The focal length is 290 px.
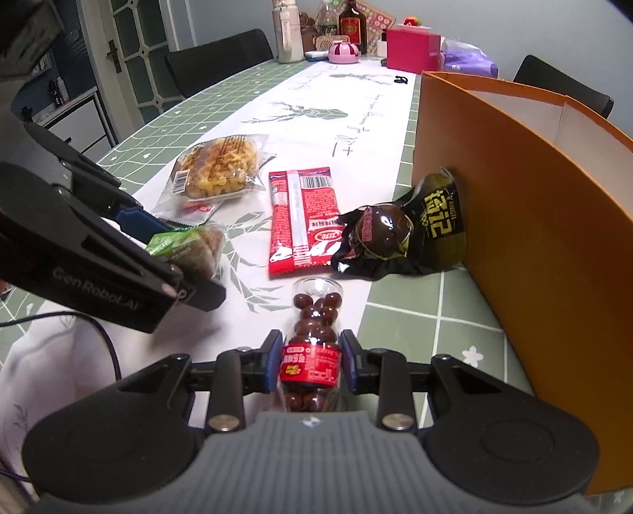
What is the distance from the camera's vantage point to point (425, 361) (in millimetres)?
156

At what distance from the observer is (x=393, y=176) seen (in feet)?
0.92

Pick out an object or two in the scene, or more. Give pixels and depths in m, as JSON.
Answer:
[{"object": "chocolate-ball bottle", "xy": [312, 336], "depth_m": 0.127}, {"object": "orange box", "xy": [514, 221], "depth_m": 0.136}]

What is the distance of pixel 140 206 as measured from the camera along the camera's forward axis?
0.16 m

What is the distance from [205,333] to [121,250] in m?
0.10

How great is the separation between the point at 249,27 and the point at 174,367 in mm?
1297

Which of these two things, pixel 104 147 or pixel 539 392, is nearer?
pixel 539 392

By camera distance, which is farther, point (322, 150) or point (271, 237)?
point (322, 150)

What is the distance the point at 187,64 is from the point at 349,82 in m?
0.48

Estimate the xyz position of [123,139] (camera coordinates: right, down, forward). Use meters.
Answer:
(-1.299, -0.874, 1.590)

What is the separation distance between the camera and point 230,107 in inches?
19.02

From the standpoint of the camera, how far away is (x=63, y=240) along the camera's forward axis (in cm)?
5.8

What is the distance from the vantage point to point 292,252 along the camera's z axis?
0.692ft

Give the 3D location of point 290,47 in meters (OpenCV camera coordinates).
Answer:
(-0.067, -0.653, 0.704)

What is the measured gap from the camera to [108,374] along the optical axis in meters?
0.16

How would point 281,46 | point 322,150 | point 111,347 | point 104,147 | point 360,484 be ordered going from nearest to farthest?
point 360,484 → point 111,347 → point 322,150 → point 281,46 → point 104,147

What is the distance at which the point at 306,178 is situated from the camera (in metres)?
0.27

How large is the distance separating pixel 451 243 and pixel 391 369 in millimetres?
133
